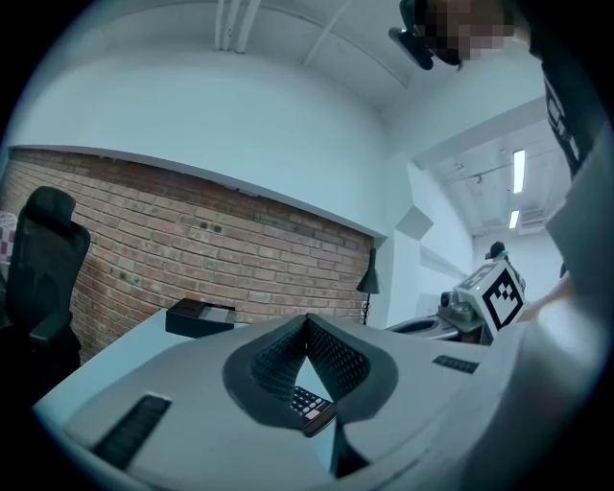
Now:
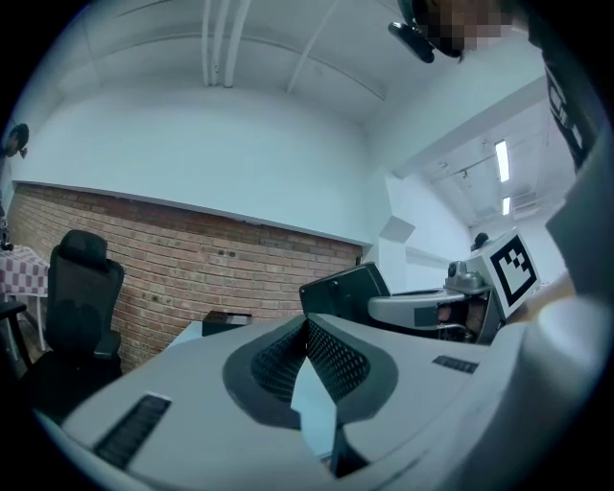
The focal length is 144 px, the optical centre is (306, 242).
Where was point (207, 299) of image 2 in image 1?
[181, 283]
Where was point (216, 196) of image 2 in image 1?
[206, 154]
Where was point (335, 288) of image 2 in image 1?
moved
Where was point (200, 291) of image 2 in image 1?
[173, 271]
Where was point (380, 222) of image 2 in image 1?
[398, 212]
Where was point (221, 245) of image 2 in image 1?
[205, 217]
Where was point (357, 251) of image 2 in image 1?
[368, 243]
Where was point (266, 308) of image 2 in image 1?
[254, 301]
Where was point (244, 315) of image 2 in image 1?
[225, 307]
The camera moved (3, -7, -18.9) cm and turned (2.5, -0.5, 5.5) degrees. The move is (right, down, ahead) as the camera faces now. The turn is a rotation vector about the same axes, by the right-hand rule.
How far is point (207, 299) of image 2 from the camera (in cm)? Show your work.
In image 1: (181, 283)
Lens distortion: too large to triangulate
Depth by eye ≈ 71.1 cm
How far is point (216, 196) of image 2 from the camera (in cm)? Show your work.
In image 1: (206, 154)
Lens distortion: too large to triangulate
Depth by eye ≈ 72.5 cm
